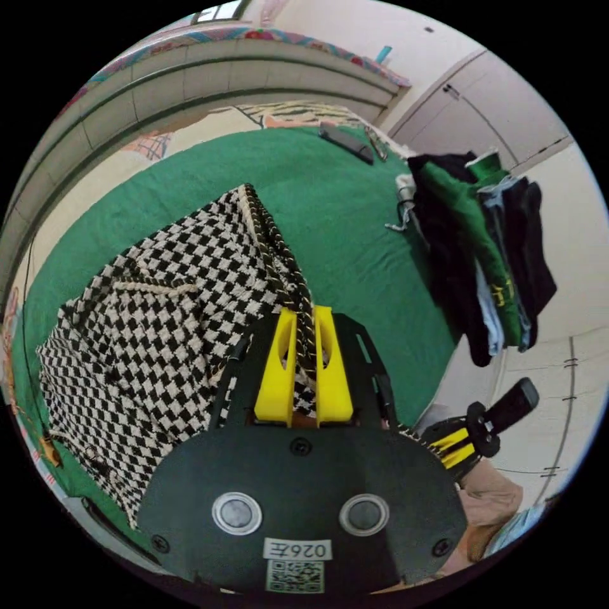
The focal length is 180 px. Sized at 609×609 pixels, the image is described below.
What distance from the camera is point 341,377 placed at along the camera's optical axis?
0.08 metres

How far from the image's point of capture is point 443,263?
290mm

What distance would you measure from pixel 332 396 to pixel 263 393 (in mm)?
28

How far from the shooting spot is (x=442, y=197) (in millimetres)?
224

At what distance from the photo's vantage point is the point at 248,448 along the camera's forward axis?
0.144 feet

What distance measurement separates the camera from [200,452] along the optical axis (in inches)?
1.58

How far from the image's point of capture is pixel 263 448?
0.04 metres

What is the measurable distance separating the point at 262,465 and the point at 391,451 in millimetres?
40

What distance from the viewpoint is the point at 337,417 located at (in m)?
0.06

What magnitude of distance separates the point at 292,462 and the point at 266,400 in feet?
0.10

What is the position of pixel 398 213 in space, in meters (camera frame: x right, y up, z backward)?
(0.211, 0.224, -0.348)

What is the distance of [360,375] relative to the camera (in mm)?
77

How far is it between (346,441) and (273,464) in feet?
0.08

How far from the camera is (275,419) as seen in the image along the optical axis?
6.1 cm

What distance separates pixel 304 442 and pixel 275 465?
0.01m

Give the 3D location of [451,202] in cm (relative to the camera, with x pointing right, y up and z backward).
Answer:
(25.0, 18.7, -21.5)

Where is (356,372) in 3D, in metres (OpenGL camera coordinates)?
(0.023, -0.029, -0.079)
